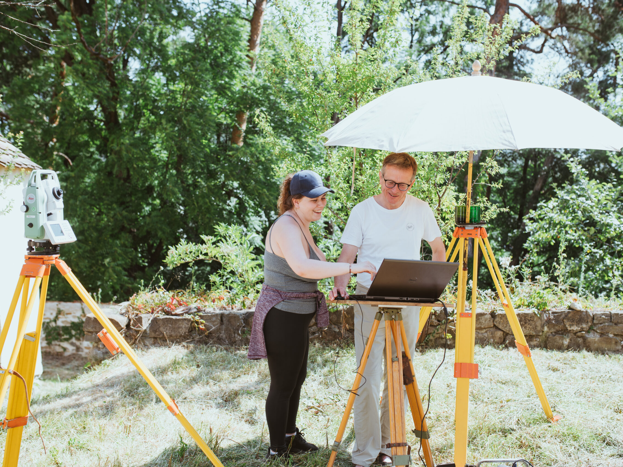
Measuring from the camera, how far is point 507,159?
1293 centimetres

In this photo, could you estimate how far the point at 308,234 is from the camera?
2623mm

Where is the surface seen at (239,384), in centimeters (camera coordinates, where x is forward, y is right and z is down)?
(433, -67, 142)

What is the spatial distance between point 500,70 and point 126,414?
1160 cm

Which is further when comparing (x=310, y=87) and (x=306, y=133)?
(x=306, y=133)

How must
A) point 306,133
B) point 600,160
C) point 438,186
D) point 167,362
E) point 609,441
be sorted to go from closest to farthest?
point 609,441, point 167,362, point 438,186, point 306,133, point 600,160

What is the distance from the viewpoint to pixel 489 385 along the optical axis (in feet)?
13.3

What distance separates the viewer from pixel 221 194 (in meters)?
9.52

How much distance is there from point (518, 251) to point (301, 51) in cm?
865

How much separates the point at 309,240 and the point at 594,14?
11369 mm

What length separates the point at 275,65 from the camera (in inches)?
287

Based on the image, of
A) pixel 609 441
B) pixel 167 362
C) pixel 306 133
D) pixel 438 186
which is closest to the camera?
pixel 609 441

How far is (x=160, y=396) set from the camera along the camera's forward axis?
7.57 feet

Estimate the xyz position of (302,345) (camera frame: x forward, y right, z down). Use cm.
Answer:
(263, -5, 64)

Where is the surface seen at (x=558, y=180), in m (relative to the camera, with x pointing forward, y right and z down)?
(12.01, 6.46, -1.40)

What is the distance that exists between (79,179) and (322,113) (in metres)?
5.99

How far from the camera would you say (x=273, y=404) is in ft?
8.72

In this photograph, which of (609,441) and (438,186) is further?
(438,186)

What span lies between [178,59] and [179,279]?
14.4 ft

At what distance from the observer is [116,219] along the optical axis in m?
9.41

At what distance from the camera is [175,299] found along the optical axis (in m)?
5.72

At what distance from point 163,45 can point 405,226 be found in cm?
816

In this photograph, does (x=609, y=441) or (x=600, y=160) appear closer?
(x=609, y=441)
